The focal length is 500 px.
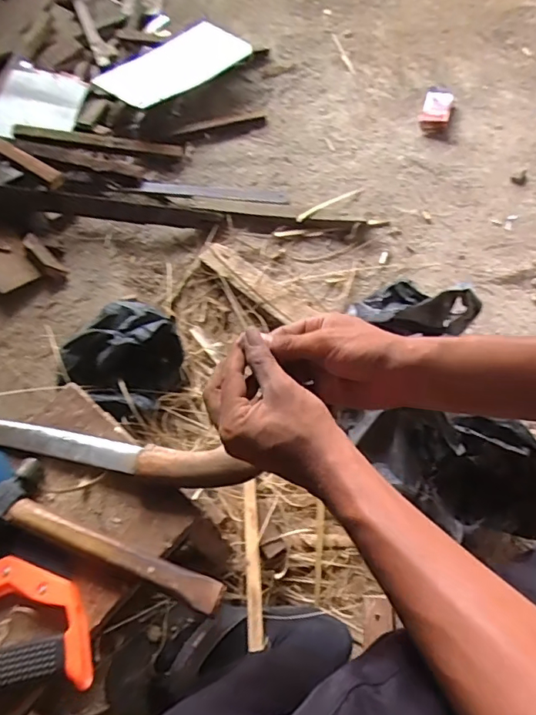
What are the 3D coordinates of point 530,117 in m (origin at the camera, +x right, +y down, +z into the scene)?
(0.570, -0.520, 1.089)

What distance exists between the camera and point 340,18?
135.3 cm

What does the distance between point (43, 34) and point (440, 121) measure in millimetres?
953

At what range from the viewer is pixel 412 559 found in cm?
28.6

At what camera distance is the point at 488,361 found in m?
0.39

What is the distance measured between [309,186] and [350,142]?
0.17 m

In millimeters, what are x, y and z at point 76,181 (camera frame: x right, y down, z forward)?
(-391, -360, 1016)

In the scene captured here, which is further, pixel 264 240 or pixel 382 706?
pixel 264 240

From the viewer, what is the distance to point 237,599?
0.66 metres

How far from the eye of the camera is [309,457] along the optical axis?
13.81 inches

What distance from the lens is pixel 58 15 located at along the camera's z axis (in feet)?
4.00

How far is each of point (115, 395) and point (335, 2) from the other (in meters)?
1.30

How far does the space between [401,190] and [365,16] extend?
0.67 meters

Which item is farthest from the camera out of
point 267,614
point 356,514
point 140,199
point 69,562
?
point 140,199

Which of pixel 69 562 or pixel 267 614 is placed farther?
pixel 267 614

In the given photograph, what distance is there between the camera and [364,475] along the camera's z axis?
33.5 centimetres

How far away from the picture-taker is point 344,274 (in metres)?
0.93

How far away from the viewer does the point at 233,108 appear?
1.20 meters

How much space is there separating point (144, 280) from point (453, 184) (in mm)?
650

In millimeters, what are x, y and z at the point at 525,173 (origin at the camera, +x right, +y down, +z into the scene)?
(520, -371, 1017)

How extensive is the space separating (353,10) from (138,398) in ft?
4.25

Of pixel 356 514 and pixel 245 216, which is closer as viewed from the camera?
pixel 356 514

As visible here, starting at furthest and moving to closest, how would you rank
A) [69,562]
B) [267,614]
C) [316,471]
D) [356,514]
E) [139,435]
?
[139,435] > [267,614] > [69,562] > [316,471] > [356,514]
